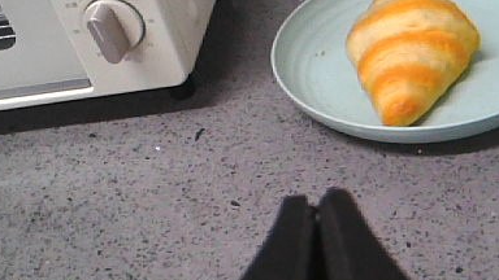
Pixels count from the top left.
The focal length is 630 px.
The real width of the bread is roughly 7.6 centimetres.
The camera sees the bread at a depth of 37.3 centimetres.
